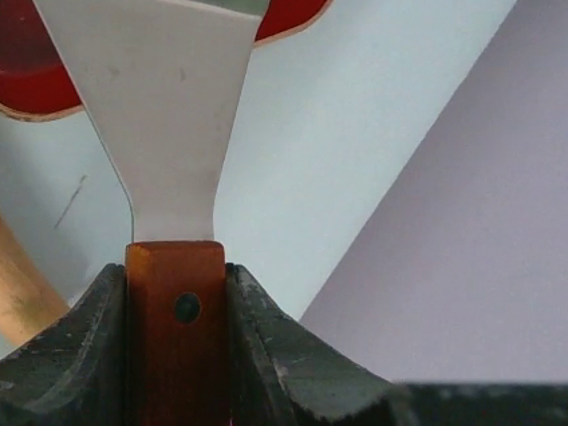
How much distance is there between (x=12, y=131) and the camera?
191 millimetres

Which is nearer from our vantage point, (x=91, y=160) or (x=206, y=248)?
(x=206, y=248)

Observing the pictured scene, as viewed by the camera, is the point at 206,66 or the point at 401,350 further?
the point at 401,350

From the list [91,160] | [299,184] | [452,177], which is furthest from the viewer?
[452,177]

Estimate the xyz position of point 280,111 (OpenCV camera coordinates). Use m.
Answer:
(-0.003, -0.051, 0.297)

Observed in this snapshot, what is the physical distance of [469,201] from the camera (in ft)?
1.476

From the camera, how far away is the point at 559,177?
430mm

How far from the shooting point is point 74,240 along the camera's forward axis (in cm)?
23.7

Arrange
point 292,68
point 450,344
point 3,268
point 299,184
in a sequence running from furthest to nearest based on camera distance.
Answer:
point 450,344 → point 299,184 → point 292,68 → point 3,268

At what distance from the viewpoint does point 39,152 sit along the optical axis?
0.203 metres

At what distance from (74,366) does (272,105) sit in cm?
22.4

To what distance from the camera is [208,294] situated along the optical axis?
4.62 inches

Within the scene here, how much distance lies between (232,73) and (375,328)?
14.06 inches

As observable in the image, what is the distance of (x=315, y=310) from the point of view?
48.0cm

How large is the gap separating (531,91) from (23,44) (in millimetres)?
383

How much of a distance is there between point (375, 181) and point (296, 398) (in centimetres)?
35.4

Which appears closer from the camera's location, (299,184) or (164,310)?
(164,310)

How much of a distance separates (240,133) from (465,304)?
0.234 metres

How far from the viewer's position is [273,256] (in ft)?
1.193

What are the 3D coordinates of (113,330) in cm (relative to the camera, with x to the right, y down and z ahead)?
(-3.1, 2.1, 10.1)

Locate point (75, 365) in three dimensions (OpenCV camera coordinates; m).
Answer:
(-0.031, 0.023, 0.081)

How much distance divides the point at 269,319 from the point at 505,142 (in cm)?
38.9

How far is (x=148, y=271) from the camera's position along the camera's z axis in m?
0.113
